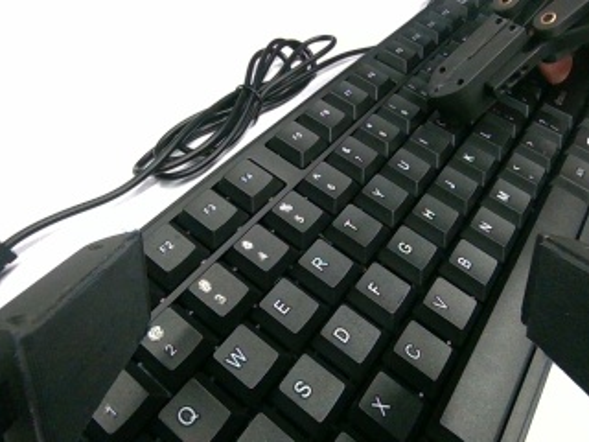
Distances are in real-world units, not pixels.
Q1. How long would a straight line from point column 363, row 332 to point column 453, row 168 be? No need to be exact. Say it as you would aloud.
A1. eighty millimetres

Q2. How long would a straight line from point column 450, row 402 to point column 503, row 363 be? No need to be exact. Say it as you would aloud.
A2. twenty-two millimetres

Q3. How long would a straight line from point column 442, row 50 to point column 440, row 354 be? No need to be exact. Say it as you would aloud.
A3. one hundred sixty-one millimetres

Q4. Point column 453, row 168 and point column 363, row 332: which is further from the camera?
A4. point column 453, row 168

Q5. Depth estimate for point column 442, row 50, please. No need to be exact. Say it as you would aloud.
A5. two hundred six millimetres

